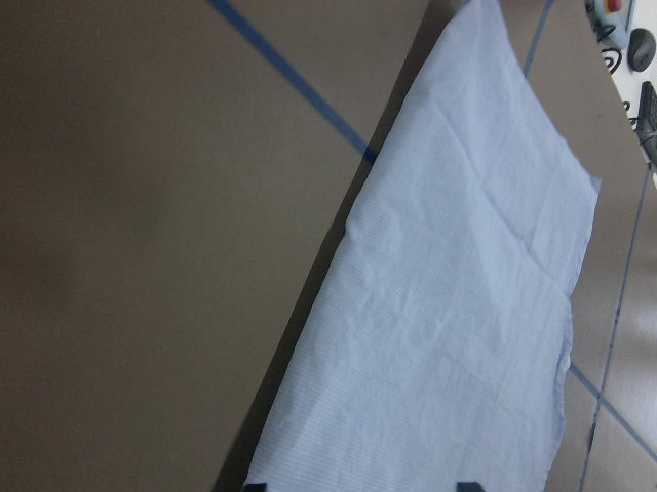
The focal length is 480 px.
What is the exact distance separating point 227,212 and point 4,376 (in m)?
0.121

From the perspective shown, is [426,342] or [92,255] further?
[426,342]

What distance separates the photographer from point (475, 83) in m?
0.413

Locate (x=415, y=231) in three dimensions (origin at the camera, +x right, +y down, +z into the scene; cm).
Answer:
(6.4, -1.3, 35.5)

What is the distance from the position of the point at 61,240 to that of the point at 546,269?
45.7 centimetres

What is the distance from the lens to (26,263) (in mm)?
192

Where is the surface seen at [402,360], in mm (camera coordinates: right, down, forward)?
(54, 82, 350)

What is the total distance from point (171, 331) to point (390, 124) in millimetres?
208

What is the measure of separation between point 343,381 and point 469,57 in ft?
0.944

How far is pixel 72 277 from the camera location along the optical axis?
20.4 cm

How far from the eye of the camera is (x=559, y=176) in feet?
1.730

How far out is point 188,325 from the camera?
0.239 meters

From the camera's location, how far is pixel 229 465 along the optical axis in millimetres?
258

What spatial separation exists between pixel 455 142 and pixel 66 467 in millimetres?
336

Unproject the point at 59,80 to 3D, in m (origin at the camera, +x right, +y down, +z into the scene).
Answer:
(-0.113, -0.071, 0.199)

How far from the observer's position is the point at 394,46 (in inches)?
13.56

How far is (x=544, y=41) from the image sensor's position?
510 millimetres

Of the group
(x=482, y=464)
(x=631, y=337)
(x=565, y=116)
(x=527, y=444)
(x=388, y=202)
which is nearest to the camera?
(x=388, y=202)

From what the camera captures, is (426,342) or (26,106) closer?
(26,106)

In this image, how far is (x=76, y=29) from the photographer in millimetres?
204

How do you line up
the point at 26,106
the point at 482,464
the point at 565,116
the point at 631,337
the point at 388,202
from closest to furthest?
the point at 26,106
the point at 388,202
the point at 482,464
the point at 565,116
the point at 631,337

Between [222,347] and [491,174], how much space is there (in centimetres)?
29.4

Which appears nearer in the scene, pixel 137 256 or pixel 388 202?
pixel 137 256
